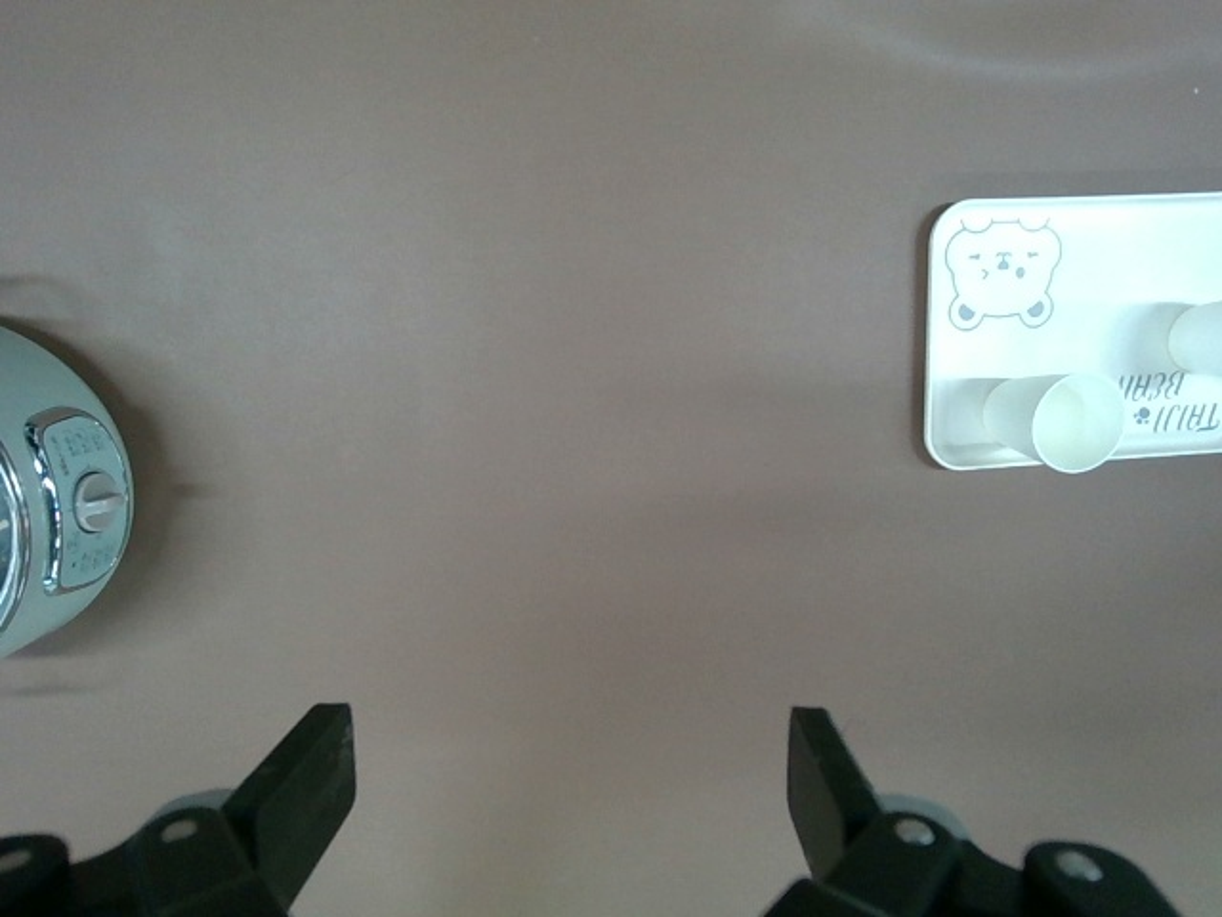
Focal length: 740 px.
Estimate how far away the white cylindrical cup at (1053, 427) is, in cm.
56.7
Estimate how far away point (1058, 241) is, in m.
0.610
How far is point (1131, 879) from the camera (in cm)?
9.4
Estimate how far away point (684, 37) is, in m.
0.556
